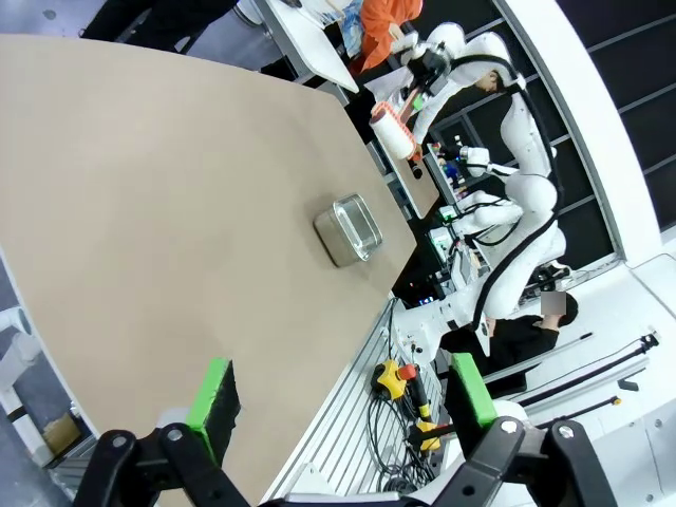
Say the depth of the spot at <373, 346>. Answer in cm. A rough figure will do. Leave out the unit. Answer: 104
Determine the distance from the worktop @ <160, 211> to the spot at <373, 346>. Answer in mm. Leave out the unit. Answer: 765
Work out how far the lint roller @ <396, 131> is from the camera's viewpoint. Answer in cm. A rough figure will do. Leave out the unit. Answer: 74
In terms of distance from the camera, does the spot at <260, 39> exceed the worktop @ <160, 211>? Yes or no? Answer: yes
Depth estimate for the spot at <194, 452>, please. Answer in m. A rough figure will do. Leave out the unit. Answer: 0.09
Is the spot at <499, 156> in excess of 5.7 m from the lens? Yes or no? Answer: no
